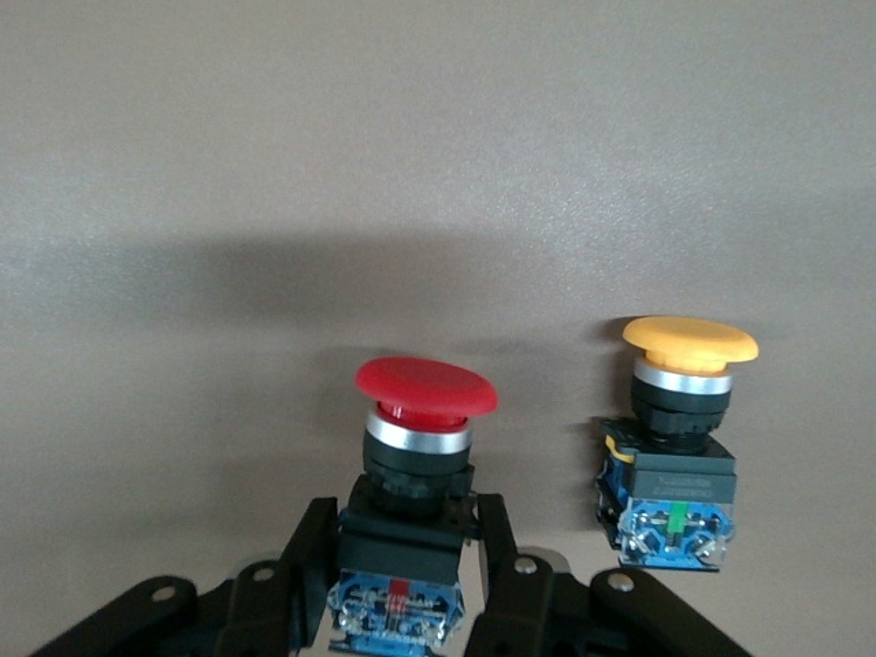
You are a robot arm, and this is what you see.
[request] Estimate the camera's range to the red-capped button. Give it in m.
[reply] 0.138 meters
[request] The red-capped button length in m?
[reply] 0.038 meters
